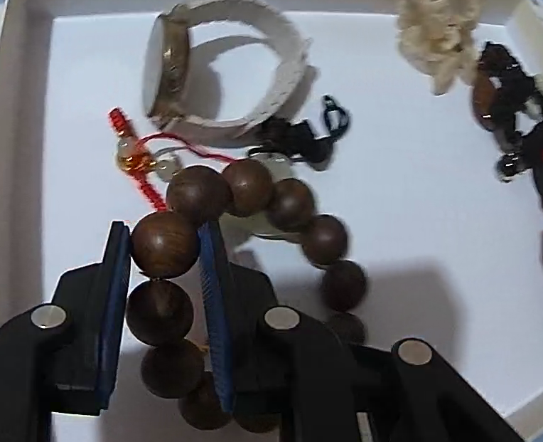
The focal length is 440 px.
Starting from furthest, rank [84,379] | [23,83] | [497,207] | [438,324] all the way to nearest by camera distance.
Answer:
[497,207] > [438,324] > [23,83] > [84,379]

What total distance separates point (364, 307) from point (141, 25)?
0.167 m

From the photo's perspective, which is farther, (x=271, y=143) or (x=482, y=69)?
(x=482, y=69)

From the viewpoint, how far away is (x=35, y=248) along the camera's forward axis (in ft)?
0.489

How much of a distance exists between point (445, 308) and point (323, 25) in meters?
0.158

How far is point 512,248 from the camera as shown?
0.213 meters

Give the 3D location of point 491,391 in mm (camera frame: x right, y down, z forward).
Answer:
(111, 87, 185)

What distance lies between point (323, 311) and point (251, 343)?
9.6cm

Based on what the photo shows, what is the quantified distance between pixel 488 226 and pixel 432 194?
0.040 metres

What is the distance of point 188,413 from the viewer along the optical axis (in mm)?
128

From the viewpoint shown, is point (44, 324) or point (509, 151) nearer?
point (44, 324)

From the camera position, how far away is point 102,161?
16.8cm

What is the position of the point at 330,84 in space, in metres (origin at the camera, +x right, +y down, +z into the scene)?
(0.031, -0.066, 0.211)

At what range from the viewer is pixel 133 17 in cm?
19.2

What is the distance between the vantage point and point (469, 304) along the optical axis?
0.195 metres

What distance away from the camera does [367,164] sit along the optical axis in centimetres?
20.2

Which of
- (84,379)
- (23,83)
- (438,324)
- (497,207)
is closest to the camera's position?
(84,379)

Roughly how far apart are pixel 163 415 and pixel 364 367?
9.5 centimetres

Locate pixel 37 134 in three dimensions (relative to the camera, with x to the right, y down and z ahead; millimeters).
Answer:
(-97, -34, 161)

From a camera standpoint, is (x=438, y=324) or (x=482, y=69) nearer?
(x=438, y=324)

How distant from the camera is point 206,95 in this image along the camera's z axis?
19.0 centimetres

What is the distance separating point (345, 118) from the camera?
0.204 meters
